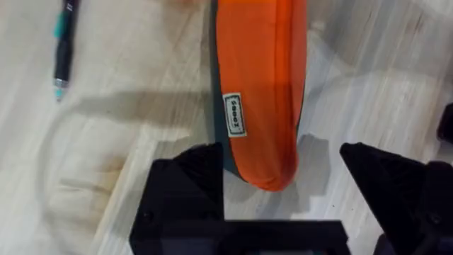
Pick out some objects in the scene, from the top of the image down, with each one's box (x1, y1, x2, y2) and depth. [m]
- orange pencil case: [210, 0, 306, 191], 0.179 m
- black pen: [54, 0, 78, 102], 0.227 m

